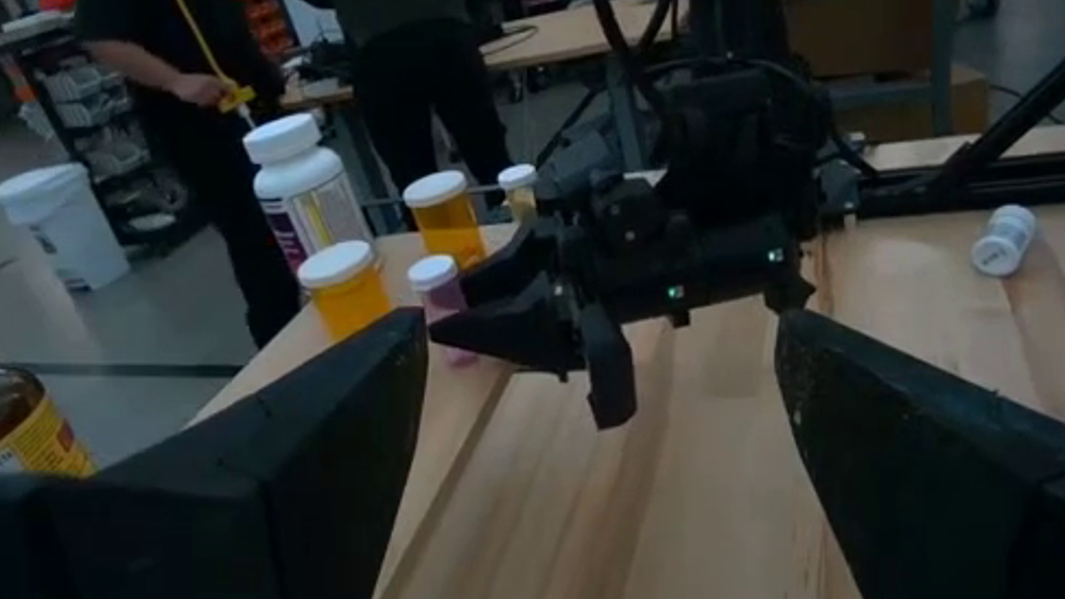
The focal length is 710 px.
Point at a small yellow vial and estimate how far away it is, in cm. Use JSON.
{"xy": [340, 278], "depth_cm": 41.8}
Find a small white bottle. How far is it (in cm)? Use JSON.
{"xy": [307, 195], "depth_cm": 50.3}
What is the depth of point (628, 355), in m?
0.330
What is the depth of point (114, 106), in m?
3.699
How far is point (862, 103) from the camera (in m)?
2.401
